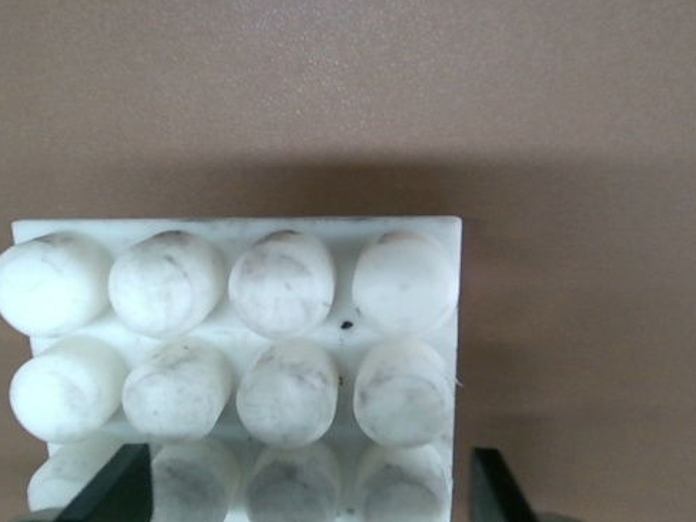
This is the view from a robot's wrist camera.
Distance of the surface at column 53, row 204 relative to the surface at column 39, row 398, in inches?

2.2 in or so.

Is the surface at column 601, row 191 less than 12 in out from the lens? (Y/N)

Y

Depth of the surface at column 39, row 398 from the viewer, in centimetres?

About 14.9 cm.

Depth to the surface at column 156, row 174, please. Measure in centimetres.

The depth is 15.9 cm.

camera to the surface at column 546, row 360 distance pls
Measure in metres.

Roughly 0.166 m.

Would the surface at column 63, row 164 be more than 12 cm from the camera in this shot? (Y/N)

Y

